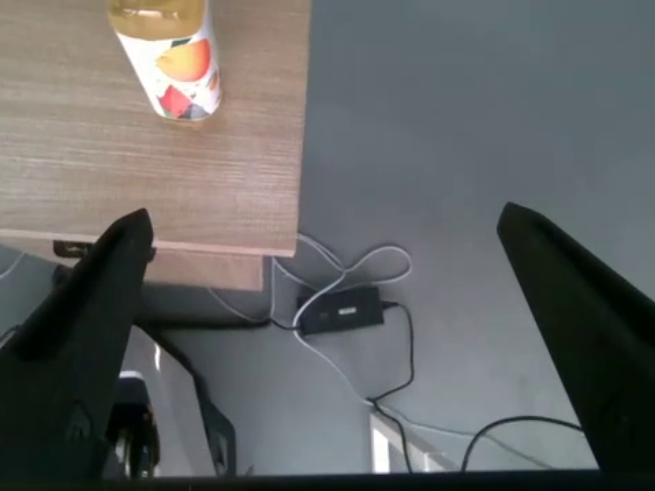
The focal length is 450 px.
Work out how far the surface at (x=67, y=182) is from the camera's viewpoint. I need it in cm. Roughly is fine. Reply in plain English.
Looking through the camera, the surface at (x=67, y=182) is about 37 cm away.

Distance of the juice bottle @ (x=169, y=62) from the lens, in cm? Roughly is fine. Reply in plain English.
The depth at the juice bottle @ (x=169, y=62) is 29 cm.

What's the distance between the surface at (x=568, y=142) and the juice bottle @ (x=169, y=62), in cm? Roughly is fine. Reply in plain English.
The estimated distance from the juice bottle @ (x=169, y=62) to the surface at (x=568, y=142) is 130 cm.

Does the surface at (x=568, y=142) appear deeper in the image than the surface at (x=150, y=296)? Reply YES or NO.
YES

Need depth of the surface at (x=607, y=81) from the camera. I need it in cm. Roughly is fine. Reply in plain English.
The estimated depth of the surface at (x=607, y=81) from the camera is 137 cm.

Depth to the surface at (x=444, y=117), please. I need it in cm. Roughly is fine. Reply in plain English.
Measured from the camera, the surface at (x=444, y=117) is 126 cm away.

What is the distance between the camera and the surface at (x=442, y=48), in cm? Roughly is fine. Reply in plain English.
The distance between the lens and the surface at (x=442, y=48) is 130 cm.

